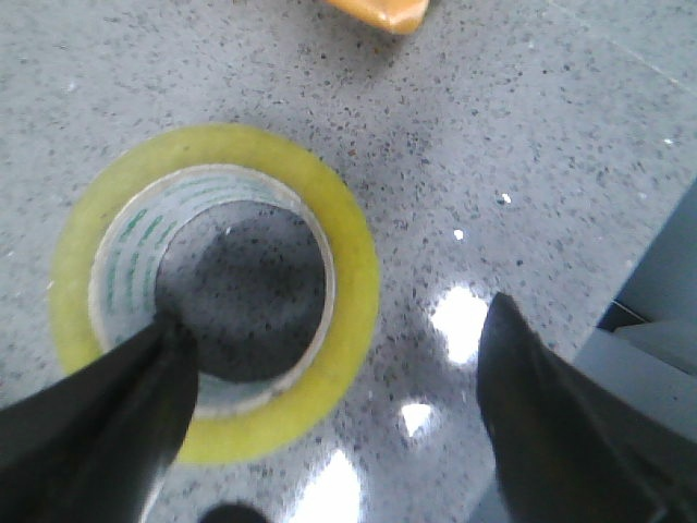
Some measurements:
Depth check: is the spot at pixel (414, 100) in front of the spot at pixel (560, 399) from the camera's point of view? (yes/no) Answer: no
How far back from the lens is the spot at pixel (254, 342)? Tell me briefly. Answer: The camera is 22.0 cm from the spot at pixel (254, 342).
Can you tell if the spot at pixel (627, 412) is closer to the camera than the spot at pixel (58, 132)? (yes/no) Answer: yes
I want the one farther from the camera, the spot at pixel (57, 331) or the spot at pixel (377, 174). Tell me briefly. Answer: The spot at pixel (377, 174), by depth.
